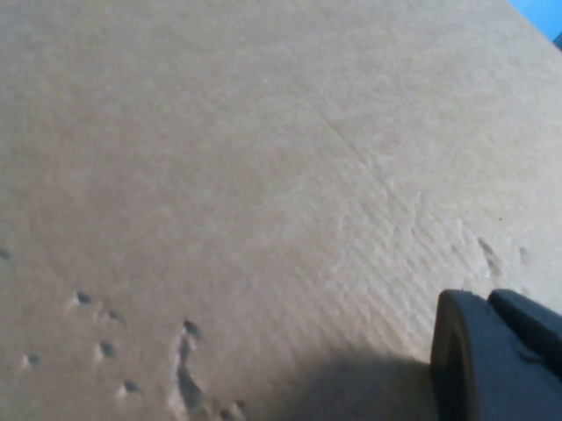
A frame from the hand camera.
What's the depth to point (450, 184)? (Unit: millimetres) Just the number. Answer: 152
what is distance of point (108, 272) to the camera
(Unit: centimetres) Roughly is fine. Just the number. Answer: 10
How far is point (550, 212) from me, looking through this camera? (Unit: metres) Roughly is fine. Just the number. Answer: 0.16
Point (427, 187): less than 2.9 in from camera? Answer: No.
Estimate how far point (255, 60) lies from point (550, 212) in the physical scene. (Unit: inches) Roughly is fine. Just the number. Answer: 4
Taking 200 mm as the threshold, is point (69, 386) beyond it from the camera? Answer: No.
